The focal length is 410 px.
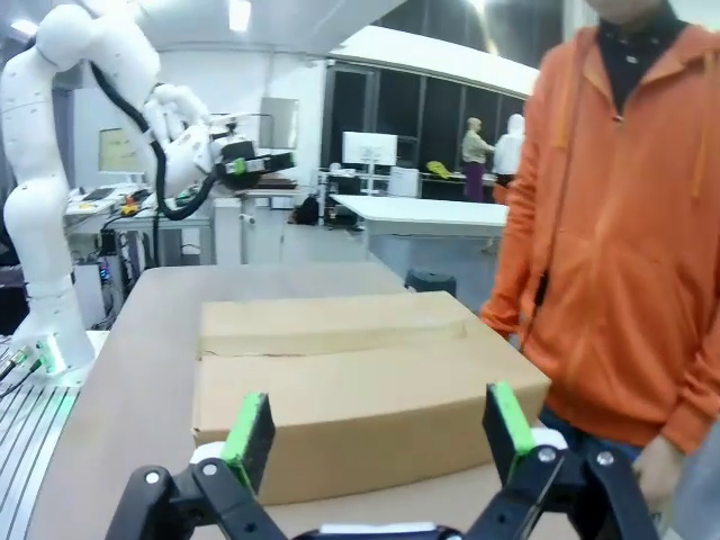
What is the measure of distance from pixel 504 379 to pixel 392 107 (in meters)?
5.501

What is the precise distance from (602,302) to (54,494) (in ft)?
2.150

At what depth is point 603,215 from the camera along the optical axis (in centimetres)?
44.0

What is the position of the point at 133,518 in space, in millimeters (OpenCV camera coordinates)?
(-53, 56, 73)

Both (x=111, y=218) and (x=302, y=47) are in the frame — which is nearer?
(x=111, y=218)

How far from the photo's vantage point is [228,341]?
40.3 cm

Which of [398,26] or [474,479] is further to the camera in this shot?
[398,26]

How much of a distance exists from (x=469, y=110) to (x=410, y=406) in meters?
6.099

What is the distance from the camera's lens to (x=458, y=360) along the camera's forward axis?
0.411m

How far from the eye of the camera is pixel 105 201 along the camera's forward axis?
1956 millimetres

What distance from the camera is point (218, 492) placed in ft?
0.293

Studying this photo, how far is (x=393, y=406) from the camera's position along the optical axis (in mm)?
334

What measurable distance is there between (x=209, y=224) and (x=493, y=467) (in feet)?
6.709

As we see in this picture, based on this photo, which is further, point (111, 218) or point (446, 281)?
point (446, 281)

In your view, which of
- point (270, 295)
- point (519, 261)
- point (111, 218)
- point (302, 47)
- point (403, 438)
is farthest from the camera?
point (302, 47)

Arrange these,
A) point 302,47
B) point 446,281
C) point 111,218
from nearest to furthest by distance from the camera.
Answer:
point 111,218, point 446,281, point 302,47

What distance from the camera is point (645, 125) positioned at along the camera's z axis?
0.370 metres

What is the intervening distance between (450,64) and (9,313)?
5.800 metres

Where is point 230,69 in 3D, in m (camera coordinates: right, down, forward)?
(-1.642, -2.637, 4.460)

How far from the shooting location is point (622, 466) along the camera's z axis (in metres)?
0.083

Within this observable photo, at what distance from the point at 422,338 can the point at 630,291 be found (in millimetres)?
260

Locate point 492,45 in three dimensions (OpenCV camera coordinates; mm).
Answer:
(1963, -3503, 5185)

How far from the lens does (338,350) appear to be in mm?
414
